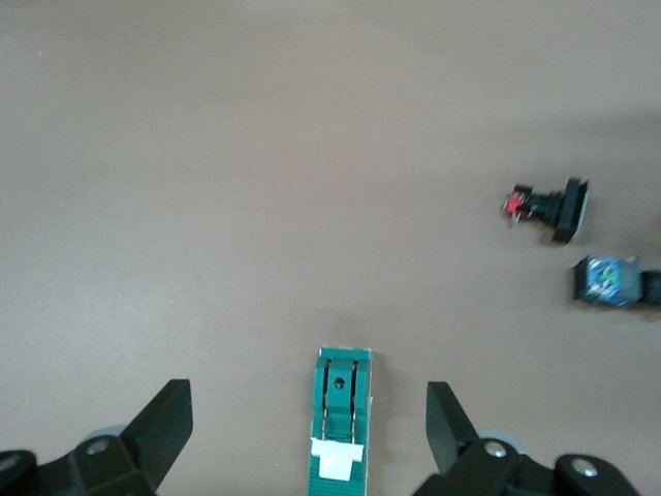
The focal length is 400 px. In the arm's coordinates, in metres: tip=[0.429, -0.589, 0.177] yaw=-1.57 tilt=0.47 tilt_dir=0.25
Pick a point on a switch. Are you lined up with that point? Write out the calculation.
Switch: pixel (341, 430)
Spot straight below the gripper: (345, 404)
Gap right in the image ~ -0.004 m
Gap up in the image ~ -0.018 m
Image right, in the arm's axes = (cos(yaw), sin(yaw)) = (cos(-1.57), sin(-1.57)) = (0.001, -1.000)
Image up, in the arm's axes = (-sin(yaw), cos(yaw)) = (1.000, 0.001)
Move = gap right * image right + gap up * image up = -0.004 * (0.001, -1.000) + (-0.018) * (1.000, 0.001) = (-0.018, 0.004) m
Goal = tip + move = (0.429, -0.589) + (-0.018, 0.004) = (0.411, -0.585) m
Distance to move = sqrt((-0.018)**2 + 0.004**2) = 0.018 m
Lined up (within 0.02 m)? 0.018 < 0.02, so yes
